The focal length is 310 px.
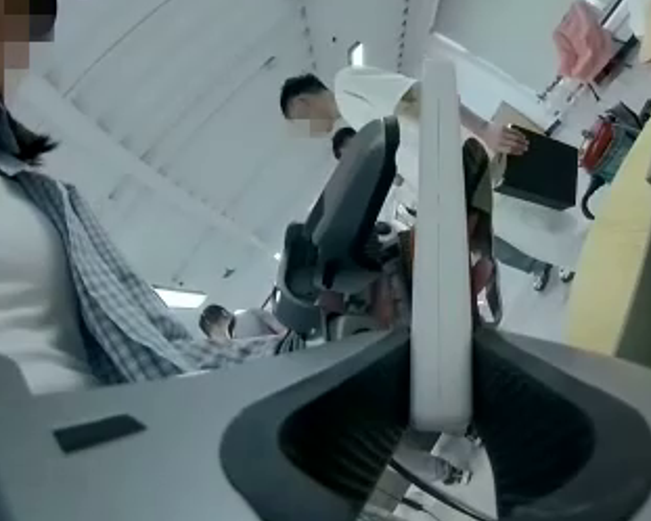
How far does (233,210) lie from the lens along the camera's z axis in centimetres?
389.1

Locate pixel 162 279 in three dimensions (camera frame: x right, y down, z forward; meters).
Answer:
(-1.692, 0.238, 3.457)

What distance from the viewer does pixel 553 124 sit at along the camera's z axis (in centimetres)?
343.8

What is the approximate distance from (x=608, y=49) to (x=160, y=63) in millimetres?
3960

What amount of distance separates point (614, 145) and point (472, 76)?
3803 mm

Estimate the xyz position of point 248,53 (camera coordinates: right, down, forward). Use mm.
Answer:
(-757, -1647, 2400)

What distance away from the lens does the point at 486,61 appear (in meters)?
3.641

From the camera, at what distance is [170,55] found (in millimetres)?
1908

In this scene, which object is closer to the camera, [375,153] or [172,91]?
[375,153]

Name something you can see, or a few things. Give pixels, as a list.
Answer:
- remote control (440, 241)

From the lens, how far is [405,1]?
3.446 m

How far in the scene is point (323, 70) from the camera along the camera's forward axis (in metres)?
3.149

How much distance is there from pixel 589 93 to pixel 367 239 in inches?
164.35

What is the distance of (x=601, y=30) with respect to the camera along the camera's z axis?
1.771 meters

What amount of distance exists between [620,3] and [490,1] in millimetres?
1691

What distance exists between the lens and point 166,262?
132.53 inches

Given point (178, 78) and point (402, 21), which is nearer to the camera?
point (178, 78)
